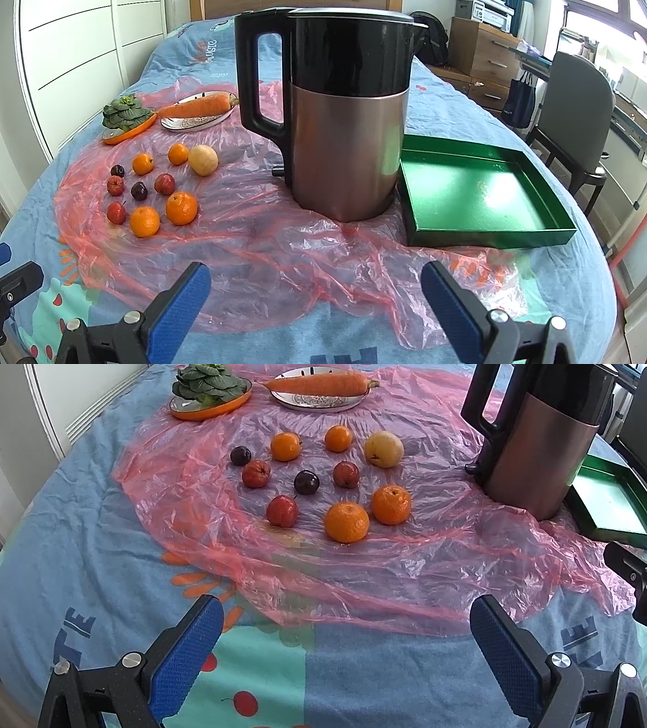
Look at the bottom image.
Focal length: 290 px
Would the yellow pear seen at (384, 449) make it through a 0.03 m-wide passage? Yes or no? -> no
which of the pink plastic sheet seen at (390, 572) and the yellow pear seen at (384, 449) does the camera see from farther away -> the yellow pear
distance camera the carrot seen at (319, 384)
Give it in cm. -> ~49.2 cm
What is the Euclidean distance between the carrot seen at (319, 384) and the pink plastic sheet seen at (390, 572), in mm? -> ~377 mm
